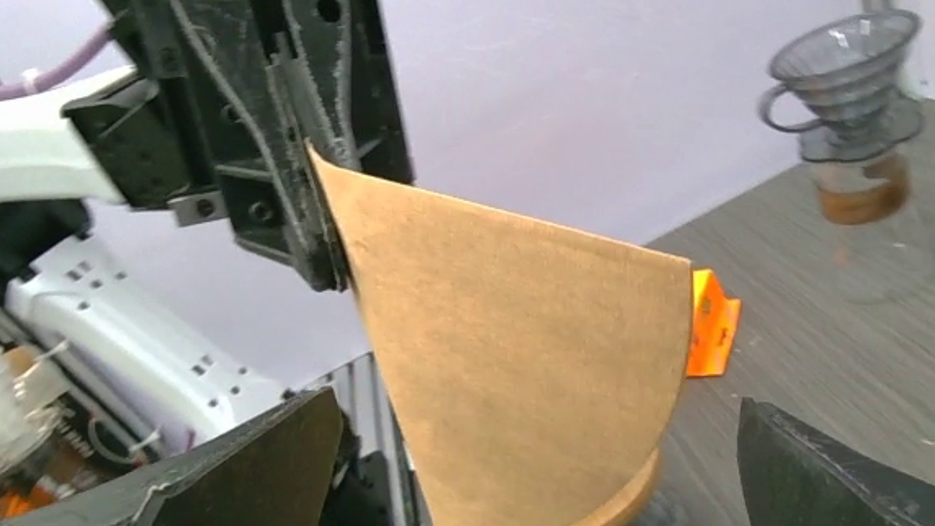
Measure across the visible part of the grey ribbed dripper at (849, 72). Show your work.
True size ≈ 9.0 cm
Edges: (780, 52), (896, 86)
Apparent size = √((896 - 780)² + (86 - 52)²) = 121 px
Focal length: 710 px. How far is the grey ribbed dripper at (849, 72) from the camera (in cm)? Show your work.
Distance = focal length · true size / apparent size = 710 · 9.0 / 121 = 52.8 cm
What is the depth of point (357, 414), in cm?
79.8
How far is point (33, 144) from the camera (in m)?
0.362
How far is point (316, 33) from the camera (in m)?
0.186
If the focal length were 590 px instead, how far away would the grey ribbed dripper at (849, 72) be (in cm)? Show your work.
Distance = focal length · true size / apparent size = 590 · 9.0 / 121 = 43.9 cm
